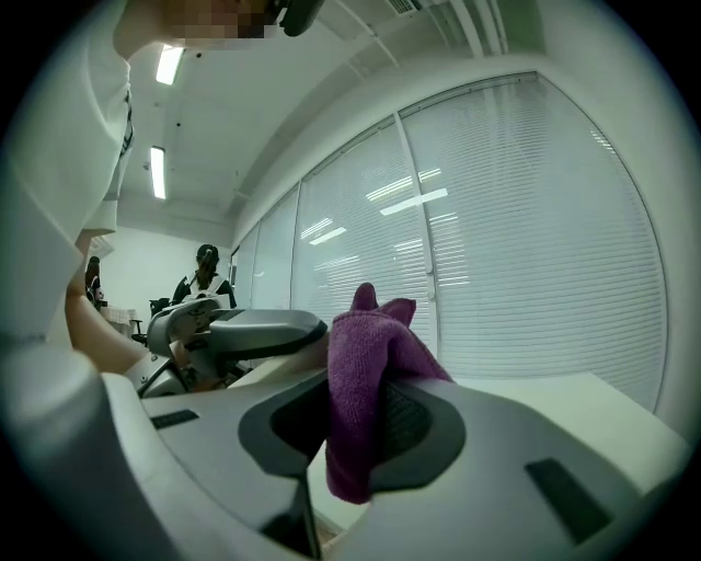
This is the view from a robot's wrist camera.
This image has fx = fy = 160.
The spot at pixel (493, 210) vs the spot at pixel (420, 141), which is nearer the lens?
spot at pixel (493, 210)
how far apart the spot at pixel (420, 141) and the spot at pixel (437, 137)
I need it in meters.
0.105
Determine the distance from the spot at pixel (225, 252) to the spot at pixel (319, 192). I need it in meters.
3.274
